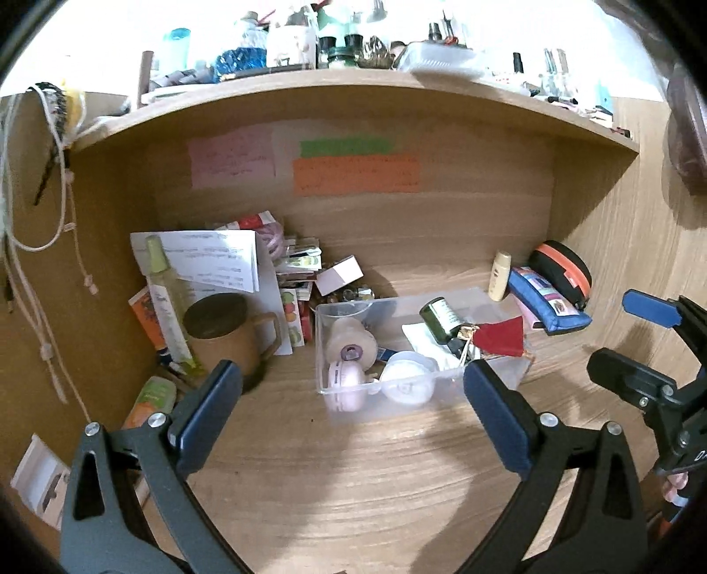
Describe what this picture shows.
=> A wooden shelf nook holds a mug, papers, a clear plastic bin of small items and some pouches, with black and blue gripper fingers in the foreground.
Tell me the distance from the camera to the blue pouch at pixel (548, 305). Roughly is fine.
=> Seen from the camera, the blue pouch at pixel (548, 305) lies at a depth of 14 inches.
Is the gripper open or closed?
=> It is open.
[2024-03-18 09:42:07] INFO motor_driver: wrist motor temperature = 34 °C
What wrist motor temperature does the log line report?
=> The log line reports a wrist motor temperature of 34 °C.
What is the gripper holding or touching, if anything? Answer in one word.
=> Nothing
